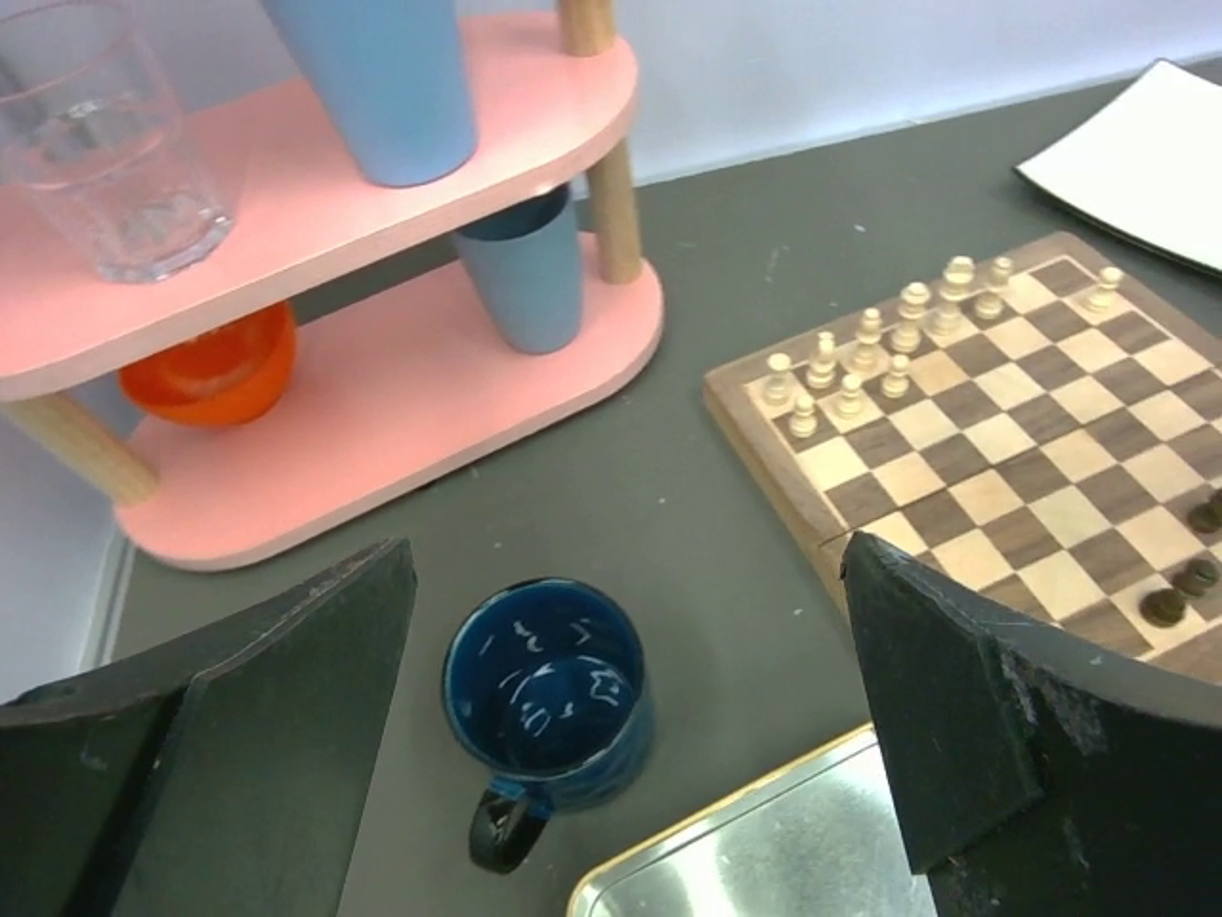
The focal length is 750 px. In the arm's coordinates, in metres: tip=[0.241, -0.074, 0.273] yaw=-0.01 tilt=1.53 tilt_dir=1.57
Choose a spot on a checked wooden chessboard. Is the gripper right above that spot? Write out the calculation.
Checked wooden chessboard: pixel (1041, 459)
Where the gripper would land: (688, 812)
Offset right in the image ≈ 0.206 m
Offset up in the image ≈ 0.183 m
Image right, in the arm's axes = (cos(yaw), sin(yaw)) = (cos(-0.01), sin(-0.01)) = (1.000, -0.010)
Image up, in the arm's axes = (-sin(yaw), cos(yaw)) = (0.010, 1.000)
Move = offset right × image right + offset up × image up = 0.206 × (1.000, -0.010) + 0.183 × (0.010, 1.000) = (0.208, 0.181) m
Goal = tip + move = (0.241, -0.074) + (0.208, 0.181) = (0.449, 0.107) m
Length of the move = √(0.208² + 0.181²) = 0.276 m
Lined up (within 0.02 m)? 0.276 ≥ 0.02, so no
